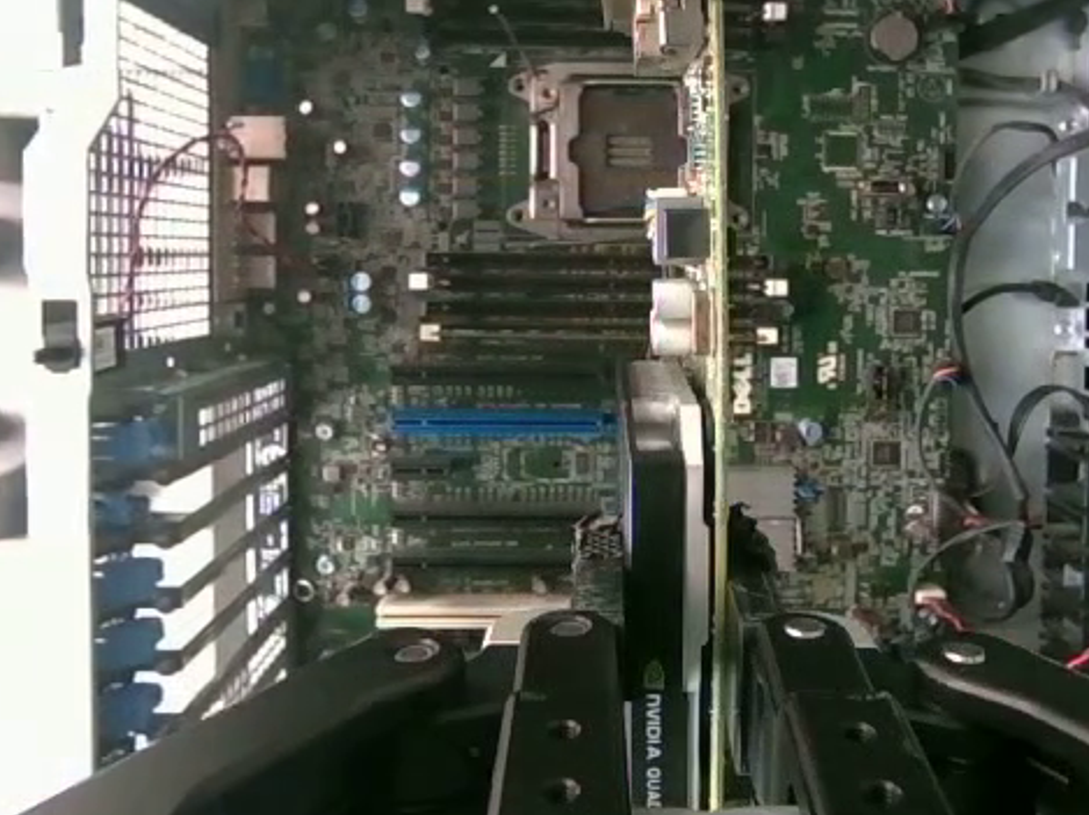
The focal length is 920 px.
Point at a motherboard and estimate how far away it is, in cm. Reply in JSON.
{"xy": [458, 279], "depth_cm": 38.7}
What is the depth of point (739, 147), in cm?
39.5
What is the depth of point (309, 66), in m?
0.39
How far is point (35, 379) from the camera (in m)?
0.24
